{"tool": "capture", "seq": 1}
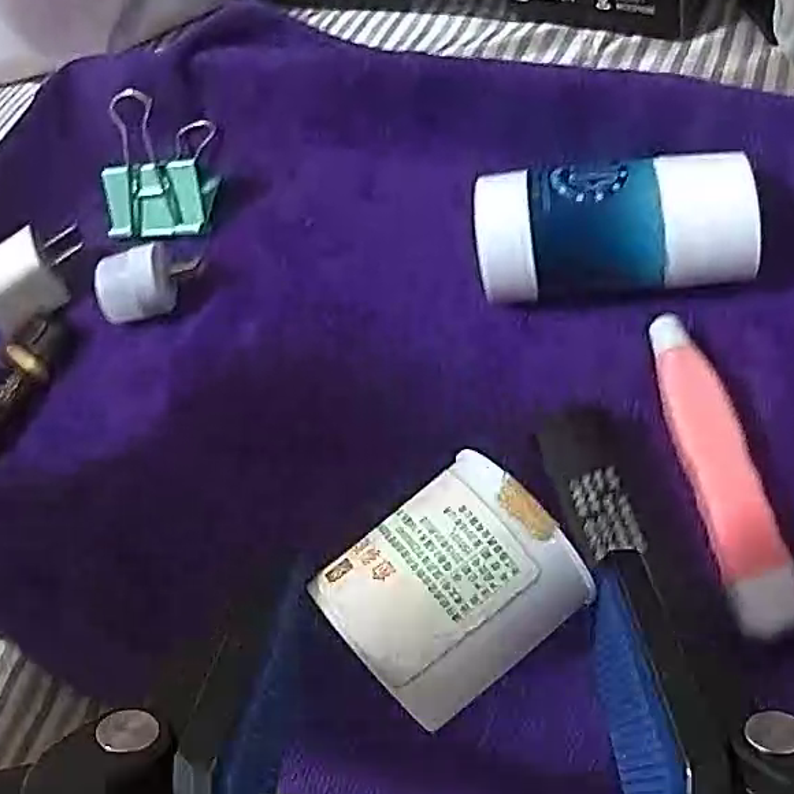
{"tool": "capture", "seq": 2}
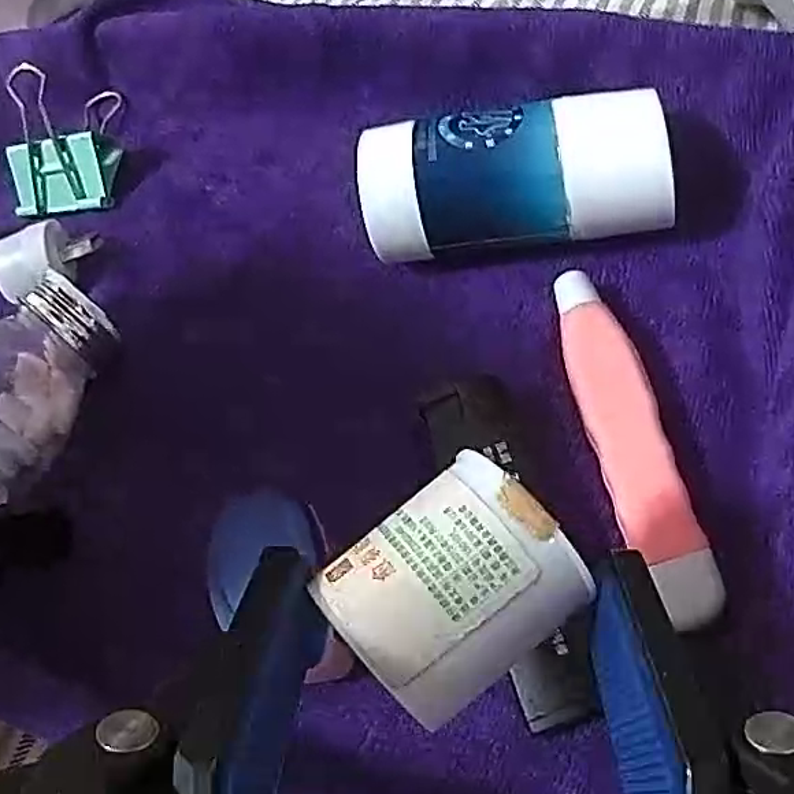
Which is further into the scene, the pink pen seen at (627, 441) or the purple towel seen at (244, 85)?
the purple towel
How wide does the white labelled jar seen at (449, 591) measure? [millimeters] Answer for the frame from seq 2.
31 mm
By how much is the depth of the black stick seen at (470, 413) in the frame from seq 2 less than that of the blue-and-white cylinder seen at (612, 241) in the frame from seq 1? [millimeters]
30 mm
